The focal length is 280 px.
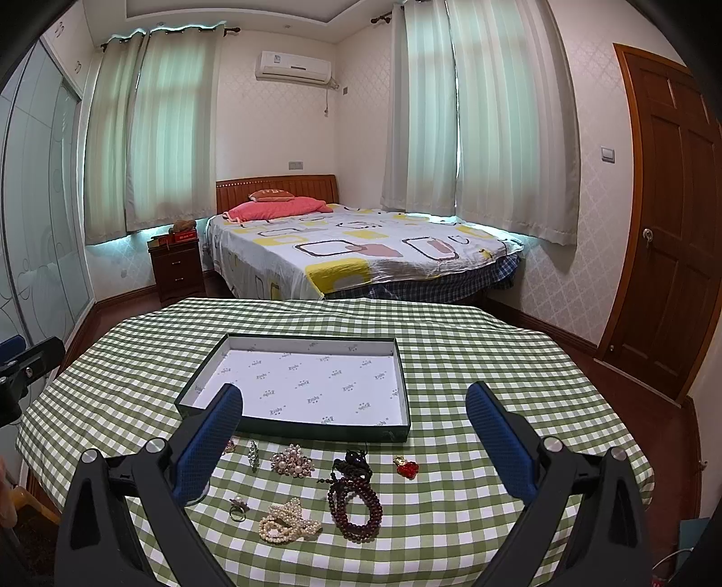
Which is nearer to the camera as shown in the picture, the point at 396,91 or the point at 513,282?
the point at 513,282

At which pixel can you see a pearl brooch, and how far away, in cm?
(292, 461), 28.4 cm

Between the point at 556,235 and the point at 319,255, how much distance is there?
1.358 meters

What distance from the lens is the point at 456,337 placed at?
56.7 centimetres

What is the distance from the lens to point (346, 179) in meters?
2.849

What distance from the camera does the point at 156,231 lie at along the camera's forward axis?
2027 mm

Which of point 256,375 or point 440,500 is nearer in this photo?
point 440,500

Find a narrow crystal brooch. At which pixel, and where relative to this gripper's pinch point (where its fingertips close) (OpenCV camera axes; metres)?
[253,454], offset (-0.124, 0.144, 0.166)

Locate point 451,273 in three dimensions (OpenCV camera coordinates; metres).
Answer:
(0.430, -0.156, 1.140)

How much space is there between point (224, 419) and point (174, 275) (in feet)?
7.975

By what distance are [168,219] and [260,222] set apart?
1.021 m

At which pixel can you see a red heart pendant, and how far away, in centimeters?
(407, 468), 27.9 centimeters

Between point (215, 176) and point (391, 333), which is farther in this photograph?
point (215, 176)

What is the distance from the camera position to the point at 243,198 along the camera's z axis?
242.6 centimetres

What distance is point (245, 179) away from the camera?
2.394 meters

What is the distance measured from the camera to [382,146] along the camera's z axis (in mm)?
2279

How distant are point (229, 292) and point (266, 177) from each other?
130.3cm

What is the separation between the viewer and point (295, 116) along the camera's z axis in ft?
7.997

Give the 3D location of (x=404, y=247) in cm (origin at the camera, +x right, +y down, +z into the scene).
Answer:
(22.3, -26.3, 113.8)

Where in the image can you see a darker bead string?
(354,463)

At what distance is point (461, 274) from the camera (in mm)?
1191
